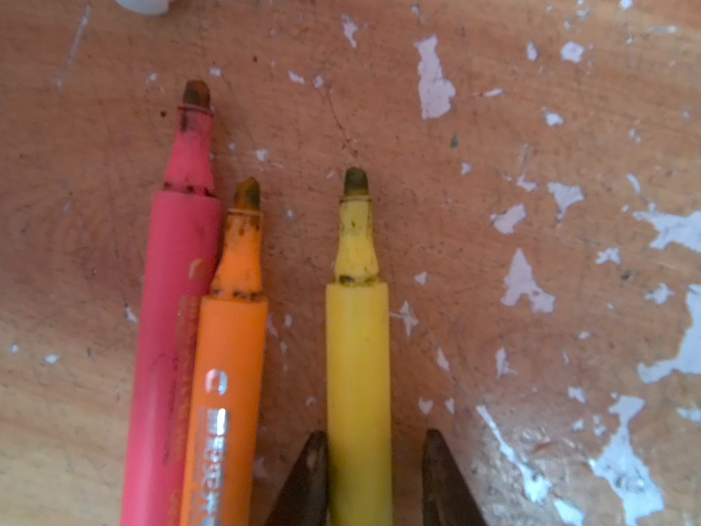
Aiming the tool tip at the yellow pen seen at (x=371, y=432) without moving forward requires 0.1 centimetres to the right and 1.4 centimetres up.
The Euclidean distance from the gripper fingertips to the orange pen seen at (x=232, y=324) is 4.6 centimetres.
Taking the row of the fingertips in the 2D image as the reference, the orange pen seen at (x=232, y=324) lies above it.
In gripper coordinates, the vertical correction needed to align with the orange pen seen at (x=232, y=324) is 3.4 centimetres up.
